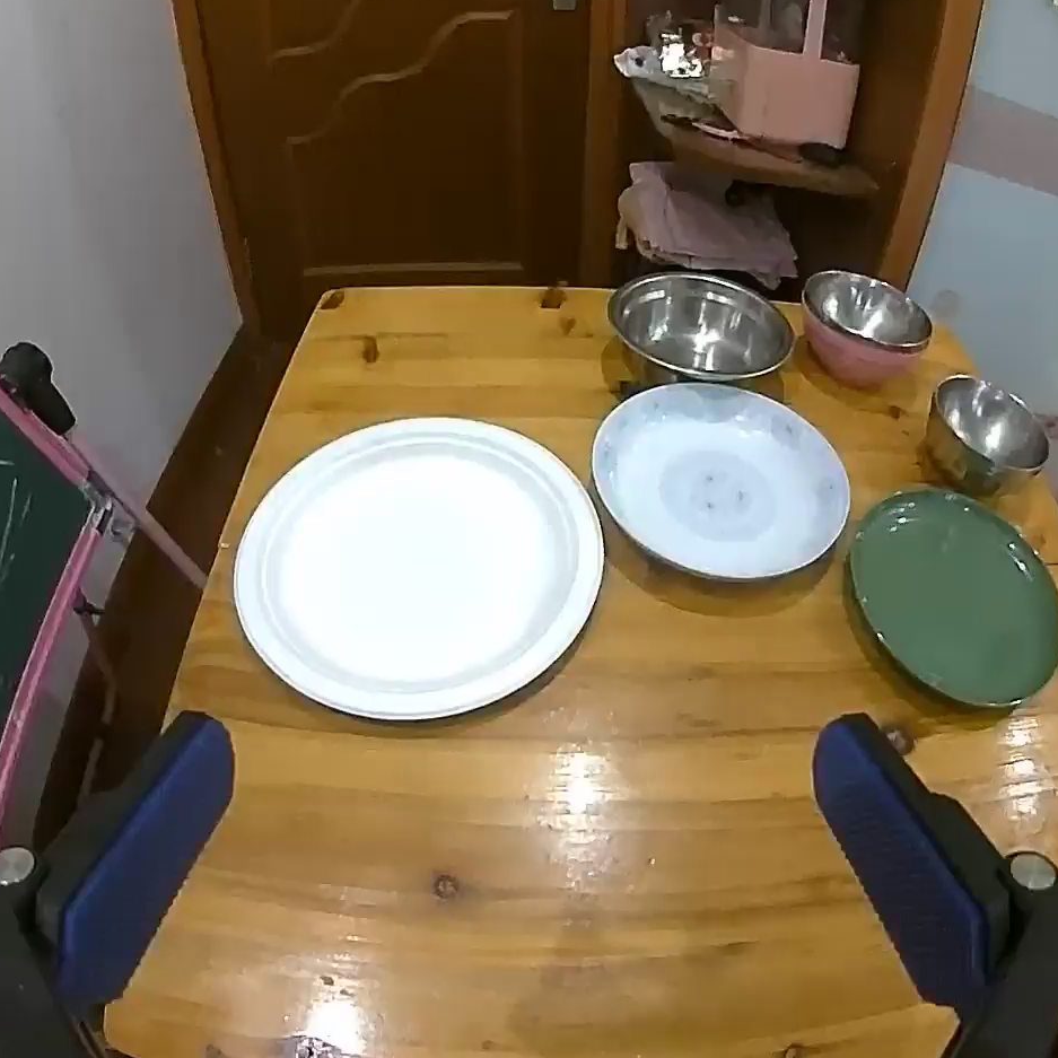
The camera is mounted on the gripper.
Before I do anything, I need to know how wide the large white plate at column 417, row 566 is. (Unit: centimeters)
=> 23.1 centimeters
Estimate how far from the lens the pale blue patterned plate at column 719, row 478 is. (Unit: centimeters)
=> 47.5 centimeters
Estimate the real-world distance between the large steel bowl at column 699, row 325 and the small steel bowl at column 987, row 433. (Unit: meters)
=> 0.266 meters
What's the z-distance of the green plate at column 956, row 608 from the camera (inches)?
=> 15.7 inches
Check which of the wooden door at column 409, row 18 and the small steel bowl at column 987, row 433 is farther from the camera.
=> The wooden door
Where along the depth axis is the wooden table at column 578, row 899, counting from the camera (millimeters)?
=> 304 millimeters
